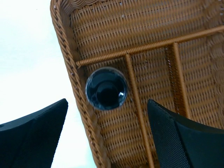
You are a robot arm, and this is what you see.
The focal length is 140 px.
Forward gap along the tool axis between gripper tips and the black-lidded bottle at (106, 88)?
2.3 cm
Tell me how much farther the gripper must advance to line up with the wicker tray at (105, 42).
16.2 cm
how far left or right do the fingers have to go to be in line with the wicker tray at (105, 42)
left: 0.9 cm
